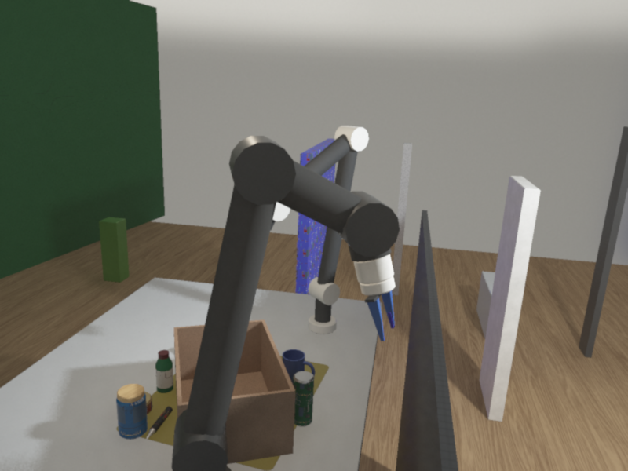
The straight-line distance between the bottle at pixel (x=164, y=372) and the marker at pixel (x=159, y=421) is 16 centimetres.
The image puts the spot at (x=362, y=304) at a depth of 207 centimetres.
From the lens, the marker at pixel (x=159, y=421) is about 128 centimetres away.
